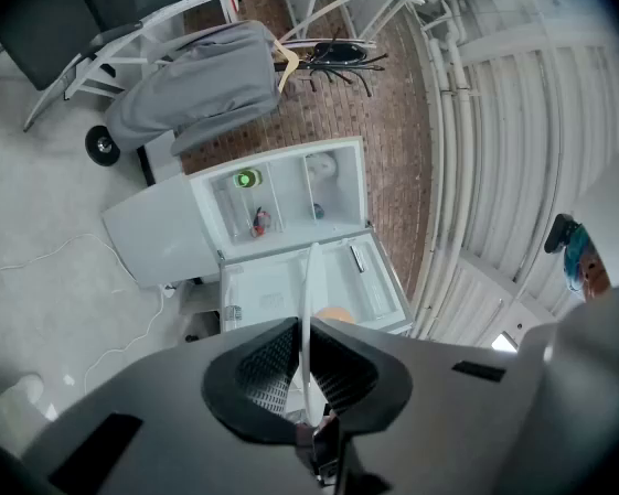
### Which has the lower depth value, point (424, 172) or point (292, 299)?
point (292, 299)

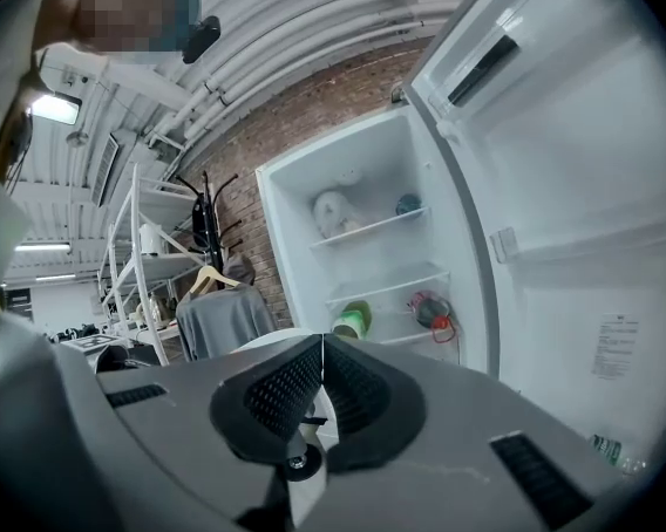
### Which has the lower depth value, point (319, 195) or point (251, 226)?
point (319, 195)

